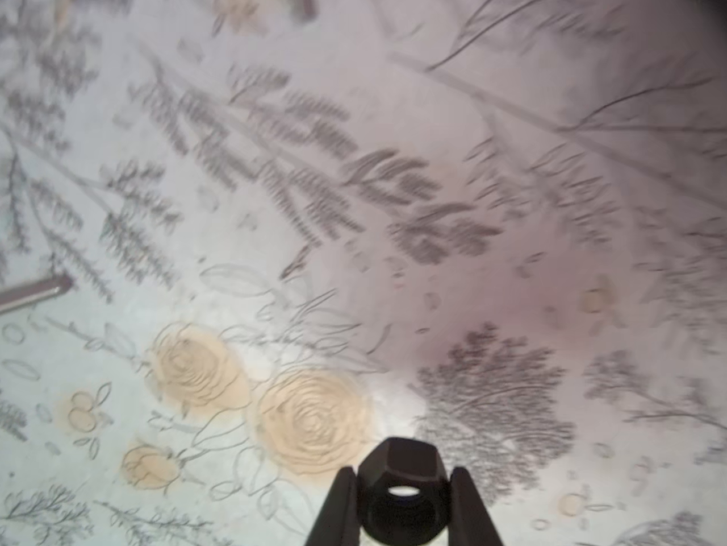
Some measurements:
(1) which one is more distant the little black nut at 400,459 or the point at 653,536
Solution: The point at 653,536 is further.
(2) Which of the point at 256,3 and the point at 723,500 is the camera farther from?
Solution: The point at 723,500.
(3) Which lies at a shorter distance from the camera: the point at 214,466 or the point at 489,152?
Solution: Going with the point at 489,152.
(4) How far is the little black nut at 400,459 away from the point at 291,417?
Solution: Best guess: 5.8 cm.
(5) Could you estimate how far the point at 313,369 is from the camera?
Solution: 12.9 cm or so.
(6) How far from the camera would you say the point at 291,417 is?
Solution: The camera is 13.3 cm from the point at 291,417.
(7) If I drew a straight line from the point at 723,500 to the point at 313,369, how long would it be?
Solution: The distance is about 16.0 cm.
